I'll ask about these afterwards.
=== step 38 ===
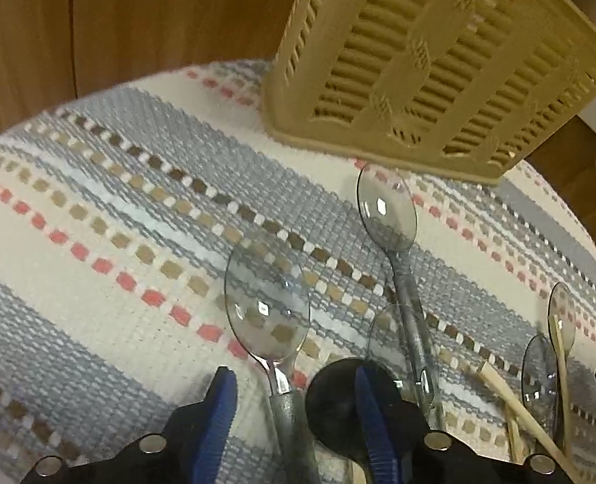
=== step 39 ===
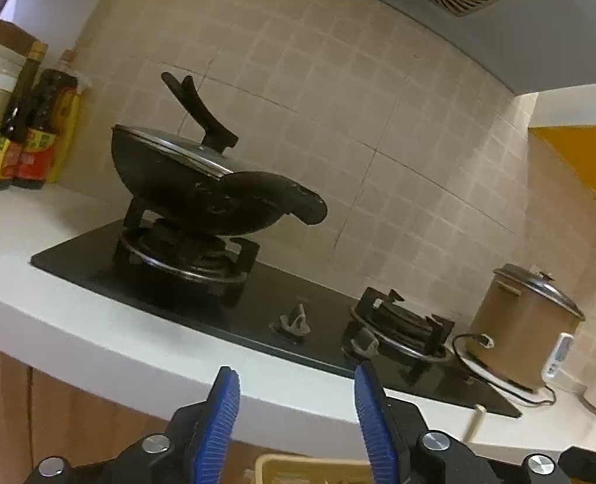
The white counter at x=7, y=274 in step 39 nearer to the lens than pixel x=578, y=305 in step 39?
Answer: Yes
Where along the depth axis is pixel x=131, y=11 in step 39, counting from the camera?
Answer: About 696 millimeters
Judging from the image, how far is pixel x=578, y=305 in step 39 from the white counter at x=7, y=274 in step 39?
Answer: About 1551 millimeters
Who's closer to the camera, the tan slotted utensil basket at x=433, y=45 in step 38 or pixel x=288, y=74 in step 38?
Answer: The tan slotted utensil basket at x=433, y=45 in step 38
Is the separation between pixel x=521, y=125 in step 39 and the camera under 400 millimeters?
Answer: No
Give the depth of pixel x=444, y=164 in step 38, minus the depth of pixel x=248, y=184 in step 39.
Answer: -136 millimeters
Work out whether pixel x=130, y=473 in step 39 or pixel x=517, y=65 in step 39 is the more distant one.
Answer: Pixel x=517, y=65 in step 39
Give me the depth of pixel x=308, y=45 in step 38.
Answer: About 145 millimeters
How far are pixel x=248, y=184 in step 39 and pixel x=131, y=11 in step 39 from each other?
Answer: About 733 millimeters
